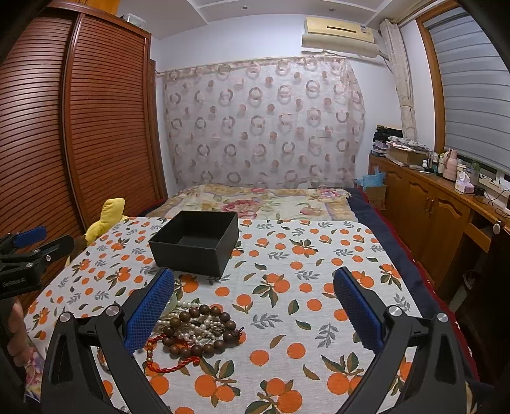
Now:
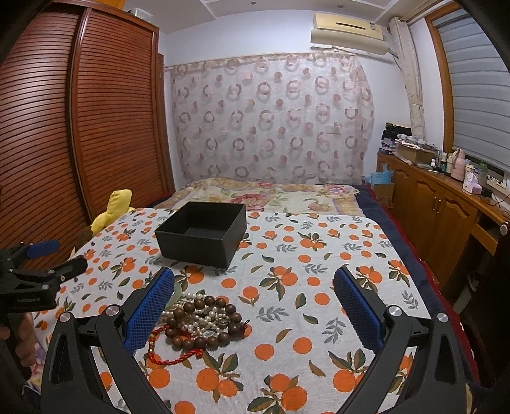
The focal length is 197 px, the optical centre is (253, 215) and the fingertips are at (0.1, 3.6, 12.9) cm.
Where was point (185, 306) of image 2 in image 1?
[181, 315]
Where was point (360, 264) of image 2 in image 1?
[351, 269]
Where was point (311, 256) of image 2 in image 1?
[303, 263]
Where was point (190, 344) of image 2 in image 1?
[187, 352]
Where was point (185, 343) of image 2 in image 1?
[182, 351]
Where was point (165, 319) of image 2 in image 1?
[162, 328]
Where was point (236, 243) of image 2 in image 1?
[229, 251]
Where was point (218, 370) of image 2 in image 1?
[215, 376]
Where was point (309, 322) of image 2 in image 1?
[302, 328]
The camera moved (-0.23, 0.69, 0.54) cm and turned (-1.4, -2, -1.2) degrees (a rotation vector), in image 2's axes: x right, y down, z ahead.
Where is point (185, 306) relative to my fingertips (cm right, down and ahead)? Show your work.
Same point in image 1: (181, 315)
Lens distortion: too large to triangulate
Depth ≈ 19.7 cm
Right of the camera ≈ -7.8 cm
Down from the camera ≈ 10.4 cm
From the fingertips = (right, down, depth) - fingertips = (-7.8, 10.4, 19.7) - (0.1, 3.6, 12.9) = (-7.9, 6.8, 6.8) cm
Between the fingers? no
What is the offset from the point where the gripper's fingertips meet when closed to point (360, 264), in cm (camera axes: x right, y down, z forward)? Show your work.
Same point in image 1: (351, 269)
Lens distortion: too large to triangulate
Depth ≈ 28.5 cm
Right of the camera ≈ 17.6 cm
Down from the camera ≈ 8.2 cm
From the fingertips = (right, down, depth) - fingertips = (17.6, 8.2, 28.5) - (0.1, 3.6, 12.9) = (17.5, 4.6, 15.6) cm
Between the fingers? no
